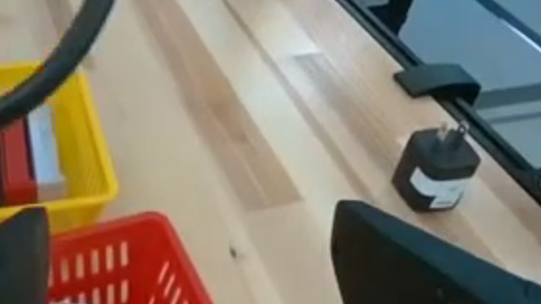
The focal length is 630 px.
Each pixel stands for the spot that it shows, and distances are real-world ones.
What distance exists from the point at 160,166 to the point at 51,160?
8.2 cm

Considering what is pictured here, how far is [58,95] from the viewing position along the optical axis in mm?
354

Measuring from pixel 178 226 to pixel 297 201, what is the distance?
0.248ft

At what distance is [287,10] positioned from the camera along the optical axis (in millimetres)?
547

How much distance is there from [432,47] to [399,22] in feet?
4.567

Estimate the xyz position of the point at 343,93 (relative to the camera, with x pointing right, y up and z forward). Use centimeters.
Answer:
(5.1, 4.3, 47.2)

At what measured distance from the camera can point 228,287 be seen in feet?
1.077

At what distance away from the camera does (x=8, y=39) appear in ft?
1.464

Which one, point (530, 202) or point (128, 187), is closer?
point (128, 187)

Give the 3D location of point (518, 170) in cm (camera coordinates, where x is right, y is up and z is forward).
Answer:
(15.6, -1.1, 44.3)

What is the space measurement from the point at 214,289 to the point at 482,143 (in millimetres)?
228

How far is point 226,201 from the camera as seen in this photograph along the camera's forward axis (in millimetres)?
372

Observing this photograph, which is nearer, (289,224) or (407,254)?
(407,254)

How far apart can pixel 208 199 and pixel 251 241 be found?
37mm

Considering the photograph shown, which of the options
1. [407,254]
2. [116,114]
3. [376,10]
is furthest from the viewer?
[376,10]

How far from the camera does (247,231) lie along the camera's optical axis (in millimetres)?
358

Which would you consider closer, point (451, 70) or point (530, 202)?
point (530, 202)

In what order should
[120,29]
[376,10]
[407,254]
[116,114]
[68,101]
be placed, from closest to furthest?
[407,254], [68,101], [116,114], [120,29], [376,10]

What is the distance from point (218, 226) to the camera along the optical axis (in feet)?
1.172

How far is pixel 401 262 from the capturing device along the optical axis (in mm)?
89

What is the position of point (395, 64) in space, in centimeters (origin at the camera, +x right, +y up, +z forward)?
(9.4, 6.9, 51.2)

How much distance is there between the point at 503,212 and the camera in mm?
412

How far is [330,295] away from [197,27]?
0.257m
